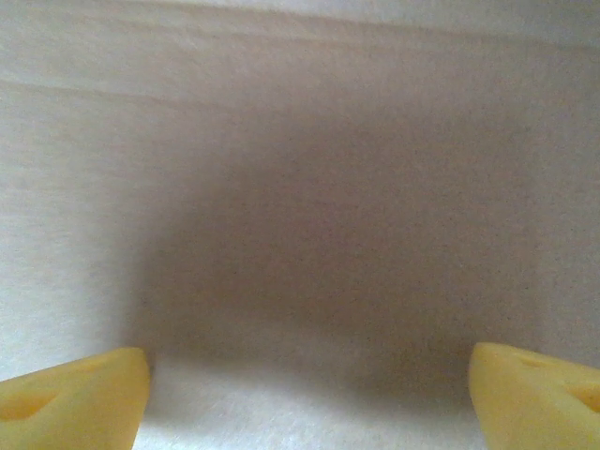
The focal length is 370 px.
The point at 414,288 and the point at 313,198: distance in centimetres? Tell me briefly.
approx 3.6 centimeters
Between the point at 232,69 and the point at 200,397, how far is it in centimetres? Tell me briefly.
approx 8.9 centimeters
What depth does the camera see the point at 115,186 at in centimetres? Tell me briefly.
About 10.0 centimeters from the camera.
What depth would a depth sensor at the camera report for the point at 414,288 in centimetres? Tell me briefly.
Roughly 9.9 centimeters from the viewpoint.
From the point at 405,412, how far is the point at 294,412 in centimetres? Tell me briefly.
Best guess: 3.0 centimeters.
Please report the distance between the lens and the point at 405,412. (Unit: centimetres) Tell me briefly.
It's roughly 10.0 centimeters from the lens.
